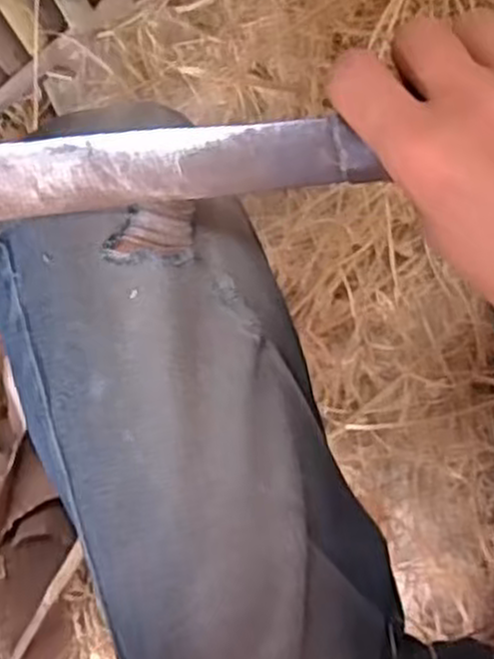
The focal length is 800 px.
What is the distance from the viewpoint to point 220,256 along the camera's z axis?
37.1cm

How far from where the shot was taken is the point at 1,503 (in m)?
0.710

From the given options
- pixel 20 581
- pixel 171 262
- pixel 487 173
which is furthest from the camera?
pixel 20 581

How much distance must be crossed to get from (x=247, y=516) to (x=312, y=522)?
4.3cm

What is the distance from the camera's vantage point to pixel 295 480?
387 millimetres

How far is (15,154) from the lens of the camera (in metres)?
0.333

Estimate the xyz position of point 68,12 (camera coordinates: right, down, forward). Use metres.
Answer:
(-0.173, -0.308, 0.745)

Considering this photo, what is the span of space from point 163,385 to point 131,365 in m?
0.017

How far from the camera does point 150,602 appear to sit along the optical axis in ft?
1.244

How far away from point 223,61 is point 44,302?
49.8 centimetres

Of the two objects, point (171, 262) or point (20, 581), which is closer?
point (171, 262)

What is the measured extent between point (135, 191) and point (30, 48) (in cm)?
47.8

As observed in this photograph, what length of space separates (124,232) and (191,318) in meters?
0.048

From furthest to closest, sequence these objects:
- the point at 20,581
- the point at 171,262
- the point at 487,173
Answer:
the point at 20,581 > the point at 171,262 > the point at 487,173

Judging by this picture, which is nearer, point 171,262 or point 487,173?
point 487,173

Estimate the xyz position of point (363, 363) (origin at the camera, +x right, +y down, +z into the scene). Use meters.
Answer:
(0.109, 0.029, 0.757)

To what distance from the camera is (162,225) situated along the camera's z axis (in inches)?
13.93

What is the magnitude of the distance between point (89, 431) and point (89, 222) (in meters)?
0.094

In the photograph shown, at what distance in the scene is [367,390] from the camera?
2.499ft

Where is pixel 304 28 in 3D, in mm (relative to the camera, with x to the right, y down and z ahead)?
(56, -289, 737)

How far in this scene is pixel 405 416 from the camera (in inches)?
28.92

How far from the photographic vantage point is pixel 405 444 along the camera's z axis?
0.747m
